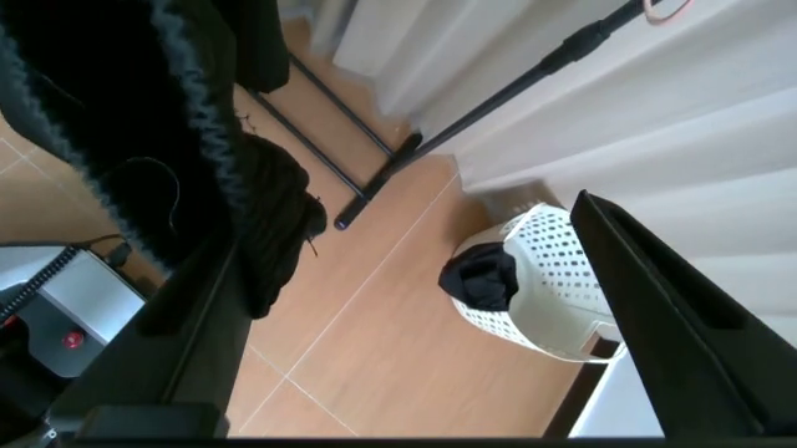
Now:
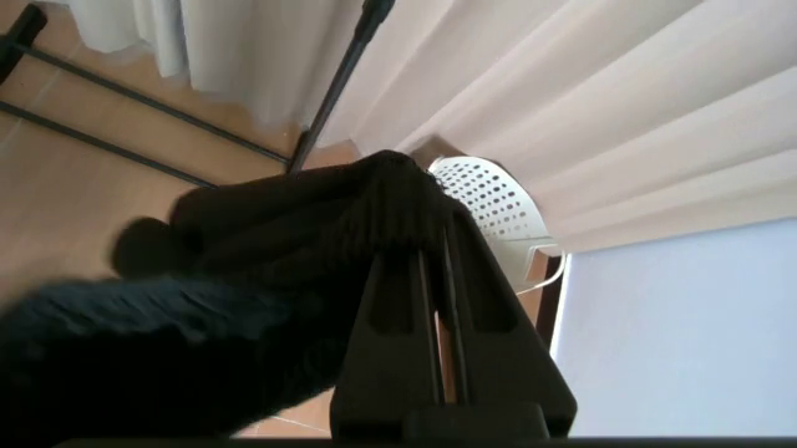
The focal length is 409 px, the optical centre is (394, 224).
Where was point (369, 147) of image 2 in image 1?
[470, 168]
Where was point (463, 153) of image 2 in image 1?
[563, 207]
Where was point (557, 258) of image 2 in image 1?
[613, 342]
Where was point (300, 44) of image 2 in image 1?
[455, 54]
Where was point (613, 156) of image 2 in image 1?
[722, 263]
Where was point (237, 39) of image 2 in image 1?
[396, 31]
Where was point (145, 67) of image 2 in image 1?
[300, 29]
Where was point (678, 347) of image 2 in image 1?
out of view
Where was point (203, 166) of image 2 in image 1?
[317, 132]
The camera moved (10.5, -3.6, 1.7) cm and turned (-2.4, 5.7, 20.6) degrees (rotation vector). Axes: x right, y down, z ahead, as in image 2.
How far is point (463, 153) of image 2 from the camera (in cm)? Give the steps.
Same point in image 1: (563, 207)
Lens distortion: small
With the camera's turn undone = (563, 207) rotated by (2.4, -5.7, -20.6) degrees = (500, 141)
Shift in x = 500 - 463 = 37 px
Pixels from centre = 500 - 394 = 106 px
Depth = (focal length × move right - pixels from centre × move ahead) / shift = (409 × 10.5 - 106 × 1.7) / 37 = (4294.5 - 180.2) / 37 = 4114.3 / 37 = 111.2 cm
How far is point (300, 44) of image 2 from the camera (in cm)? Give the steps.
Same point in image 1: (455, 54)
Lens distortion: small
With the camera's turn undone = (455, 54) rotated by (2.4, -5.7, -20.6) degrees = (348, 31)
Shift in x = 348 - 300 = 48 px
Pixels from centre = 348 - 394 = -46 px
Depth = (focal length × move right - pixels from centre × move ahead) / shift = (409 × 10.5 - (-46) × 1.7) / 48 = (4294.5 - (-78.2)) / 48 = 4372.7 / 48 = 91.1 cm
